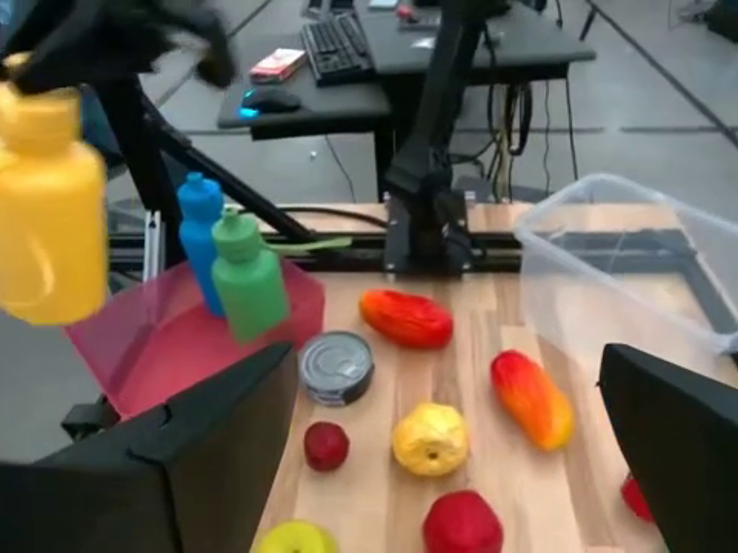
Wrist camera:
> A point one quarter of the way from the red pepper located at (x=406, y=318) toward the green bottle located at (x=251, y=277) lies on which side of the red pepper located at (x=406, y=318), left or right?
left
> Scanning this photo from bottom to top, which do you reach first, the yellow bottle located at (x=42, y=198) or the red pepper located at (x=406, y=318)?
the red pepper
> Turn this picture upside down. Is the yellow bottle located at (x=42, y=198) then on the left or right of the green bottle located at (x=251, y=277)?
right
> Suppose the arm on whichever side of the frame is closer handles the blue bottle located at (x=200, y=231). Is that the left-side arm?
yes
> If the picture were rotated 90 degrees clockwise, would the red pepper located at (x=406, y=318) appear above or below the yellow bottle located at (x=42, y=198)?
below
